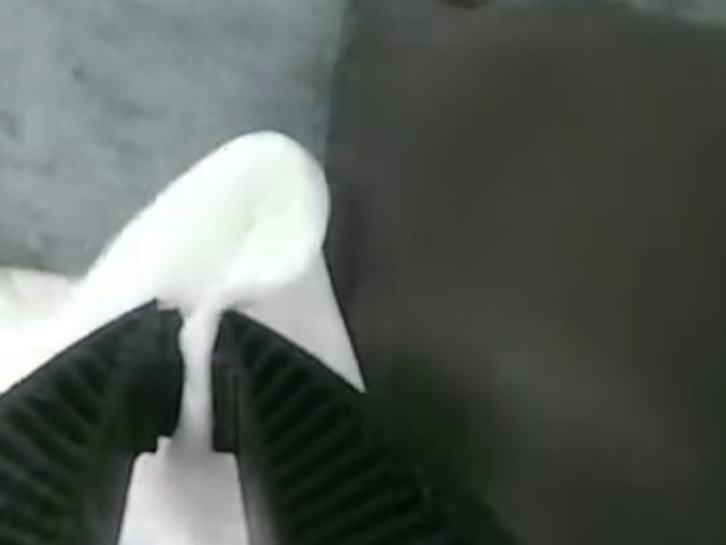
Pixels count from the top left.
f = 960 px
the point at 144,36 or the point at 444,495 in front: The point at 444,495.
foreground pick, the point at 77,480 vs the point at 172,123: The point at 77,480.
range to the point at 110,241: 15 cm.
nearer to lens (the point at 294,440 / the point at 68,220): The point at 294,440.
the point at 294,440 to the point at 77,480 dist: 2 cm.
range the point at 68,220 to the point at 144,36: 3 cm.
